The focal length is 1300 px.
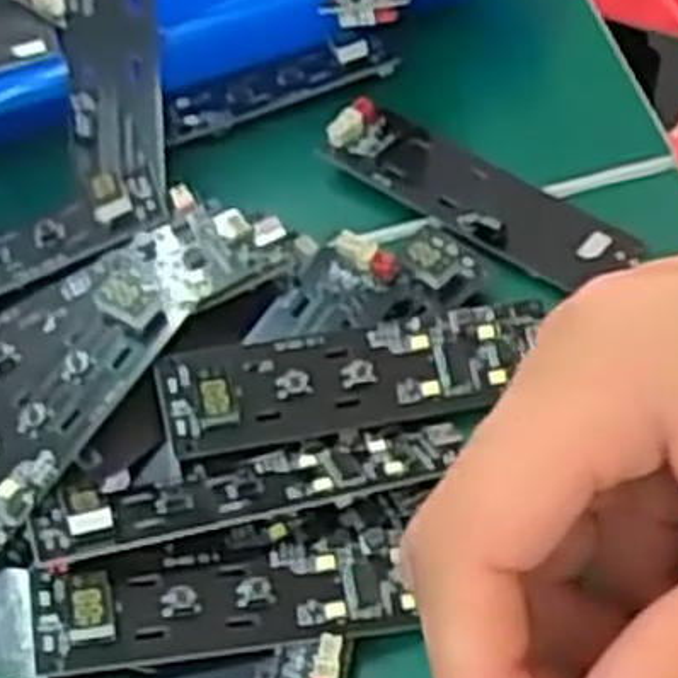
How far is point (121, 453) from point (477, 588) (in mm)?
119

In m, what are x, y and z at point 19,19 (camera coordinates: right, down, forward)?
(-0.094, -0.093, 0.404)

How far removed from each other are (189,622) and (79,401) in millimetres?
56

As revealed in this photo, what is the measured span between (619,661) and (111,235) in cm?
17.9

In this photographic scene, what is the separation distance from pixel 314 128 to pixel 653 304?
18.6cm

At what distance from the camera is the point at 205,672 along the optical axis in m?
0.257

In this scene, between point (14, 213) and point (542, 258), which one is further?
point (14, 213)

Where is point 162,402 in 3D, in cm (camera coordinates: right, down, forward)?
(-3.9, 1.4, 29.2)

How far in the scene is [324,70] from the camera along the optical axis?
0.376 m

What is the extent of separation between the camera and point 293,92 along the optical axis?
375 millimetres

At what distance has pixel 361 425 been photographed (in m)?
0.293

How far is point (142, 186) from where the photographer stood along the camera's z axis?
33.7cm

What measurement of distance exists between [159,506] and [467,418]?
0.234 ft

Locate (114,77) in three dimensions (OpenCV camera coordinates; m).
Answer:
(-0.057, -0.067, 0.350)

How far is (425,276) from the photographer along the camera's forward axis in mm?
314

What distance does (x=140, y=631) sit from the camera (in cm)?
25.7

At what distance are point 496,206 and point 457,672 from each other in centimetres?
16.3

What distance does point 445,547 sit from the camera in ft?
0.653
